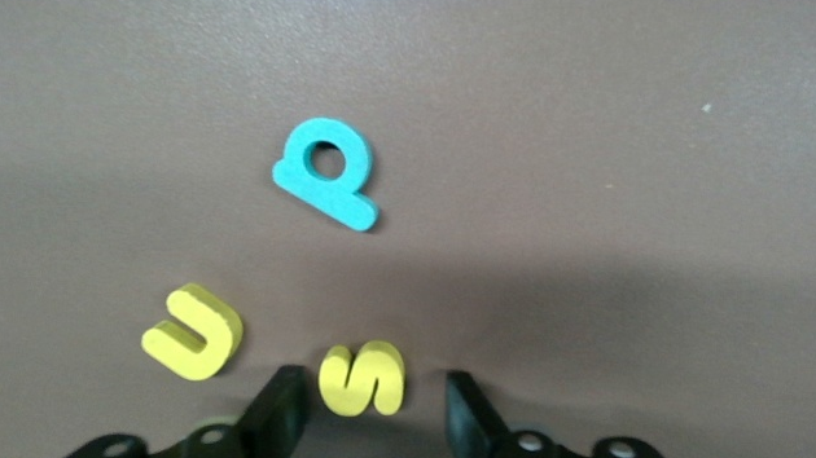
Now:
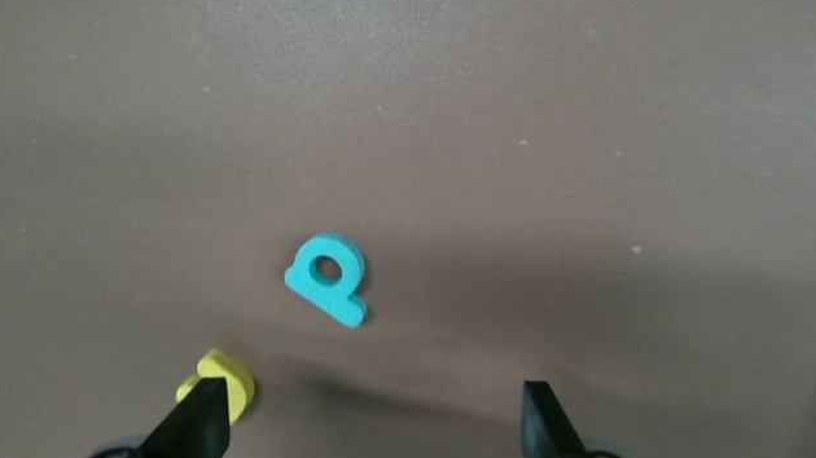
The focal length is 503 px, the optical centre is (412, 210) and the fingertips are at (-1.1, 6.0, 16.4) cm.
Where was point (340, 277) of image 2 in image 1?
[343, 168]
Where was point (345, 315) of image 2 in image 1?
[351, 215]
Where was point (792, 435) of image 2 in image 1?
out of view
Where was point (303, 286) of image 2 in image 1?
[297, 183]
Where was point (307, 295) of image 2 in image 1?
[302, 194]
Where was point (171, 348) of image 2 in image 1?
[136, 285]
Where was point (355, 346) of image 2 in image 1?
[366, 259]
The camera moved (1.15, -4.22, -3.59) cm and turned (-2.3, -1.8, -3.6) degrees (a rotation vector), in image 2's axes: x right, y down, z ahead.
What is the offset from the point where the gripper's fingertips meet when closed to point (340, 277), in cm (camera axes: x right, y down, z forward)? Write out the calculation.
Match in image 1: (343, 168)
Lens distortion: small
Without the rotation = (343, 168) rotated by (2.3, 1.8, 3.6) degrees = (362, 144)
Disparity in y = 144 − 277 = -133 px
Pixels from centre = 144 − 210 = -66 px
Depth = (focal length × move down − pixels from centre × move ahead) ÷ disparity = (503 × (-4.22) − (-66) × (-3.59)) ÷ (-133) = (-2122.66 − 236.94) ÷ (-133) = -2359.6 ÷ (-133) = 17.7 cm
Right of the camera = (x − centre x) × depth ÷ focal length = (340 − 412) × 17.7 ÷ 503 = -2.5 cm
Down from the camera = (y − centre y) × depth ÷ focal length = (277 − 210) × 17.7 ÷ 503 = 2.4 cm
Offset = (right, down, depth) − fingertips = (-2.5, 2.4, 17.7) − (-1.1, 6.0, 16.4) = (-1.4, -3.6, 1.3) cm
Between the fingers? no
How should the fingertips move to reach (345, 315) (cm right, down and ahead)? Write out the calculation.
Match in image 1: (351, 215)
Lens distortion: small
Without the rotation = (351, 215) rotated by (2.3, 1.8, 3.6) degrees = (367, 191)
Disparity in y = 191 − 315 = -124 px
Pixels from centre = 191 − 210 = -19 px
Depth = (focal length × move down − pixels from centre × move ahead) ÷ disparity = (503 × (-4.22) − (-19) × (-3.59)) ÷ (-124) = (-2122.66 − 68.21) ÷ (-124) = -2190.87 ÷ (-124) = 17.7 cm
Right of the camera = (x − centre x) × depth ÷ focal length = (345 − 412) × 17.7 ÷ 503 = -2.4 cm
Down from the camera = (y − centre y) × depth ÷ focal length = (315 − 210) × 17.7 ÷ 503 = 3.7 cm
Offset = (right, down, depth) − fingertips = (-2.4, 3.7, 17.7) − (-1.1, 6.0, 16.4) = (-1.3, -2.3, 1.3) cm
Between the fingers? no
